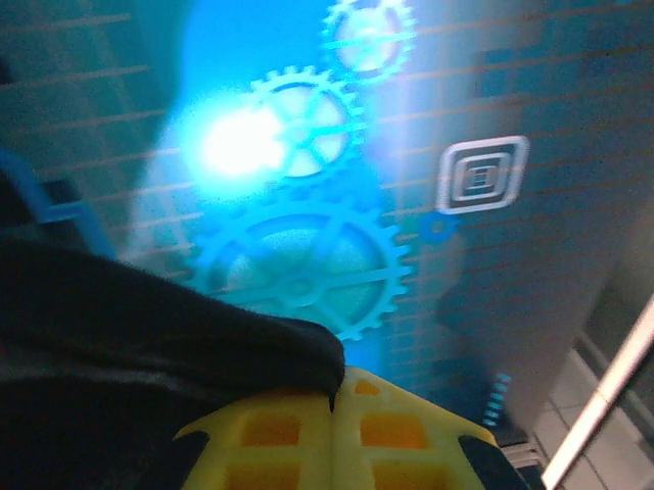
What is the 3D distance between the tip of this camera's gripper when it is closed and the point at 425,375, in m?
0.631

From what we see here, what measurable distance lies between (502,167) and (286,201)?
23.7 cm

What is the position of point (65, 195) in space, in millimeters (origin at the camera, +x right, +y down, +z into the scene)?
(-256, -48, 386)

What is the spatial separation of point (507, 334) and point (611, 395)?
1.959 meters

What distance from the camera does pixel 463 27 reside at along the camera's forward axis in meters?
0.338

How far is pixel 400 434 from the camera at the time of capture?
7.1 centimetres

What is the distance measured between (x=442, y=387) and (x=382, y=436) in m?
0.698

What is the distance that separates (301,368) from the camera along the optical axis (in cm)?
8.0

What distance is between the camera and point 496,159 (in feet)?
1.393

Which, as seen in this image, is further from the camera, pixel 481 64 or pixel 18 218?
pixel 18 218

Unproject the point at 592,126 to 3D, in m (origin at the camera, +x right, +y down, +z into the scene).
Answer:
(0.278, -0.124, 0.413)

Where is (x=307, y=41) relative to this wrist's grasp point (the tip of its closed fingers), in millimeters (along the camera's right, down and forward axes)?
(-18, -204, 237)

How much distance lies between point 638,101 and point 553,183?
108 millimetres

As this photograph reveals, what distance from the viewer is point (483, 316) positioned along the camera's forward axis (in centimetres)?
59.2

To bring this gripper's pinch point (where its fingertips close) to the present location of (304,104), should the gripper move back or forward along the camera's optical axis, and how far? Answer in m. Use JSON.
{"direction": "forward", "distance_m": 0.270}

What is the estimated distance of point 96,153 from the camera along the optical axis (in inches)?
14.36

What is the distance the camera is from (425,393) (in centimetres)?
71.0

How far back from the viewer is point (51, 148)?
356 millimetres

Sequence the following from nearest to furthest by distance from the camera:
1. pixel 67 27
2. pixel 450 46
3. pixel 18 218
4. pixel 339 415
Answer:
1. pixel 339 415
2. pixel 67 27
3. pixel 450 46
4. pixel 18 218

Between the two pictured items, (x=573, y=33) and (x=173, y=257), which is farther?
(x=173, y=257)

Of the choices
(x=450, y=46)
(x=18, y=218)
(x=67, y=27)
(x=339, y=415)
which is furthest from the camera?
(x=18, y=218)

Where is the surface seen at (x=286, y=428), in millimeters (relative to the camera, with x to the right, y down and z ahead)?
(-7, 33, 71)

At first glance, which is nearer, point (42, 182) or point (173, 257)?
point (42, 182)

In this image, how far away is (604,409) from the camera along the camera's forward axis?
6.978 feet

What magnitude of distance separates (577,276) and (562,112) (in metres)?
0.269

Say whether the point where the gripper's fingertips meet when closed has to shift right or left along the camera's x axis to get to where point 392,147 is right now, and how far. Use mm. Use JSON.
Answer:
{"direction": "right", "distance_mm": 65}
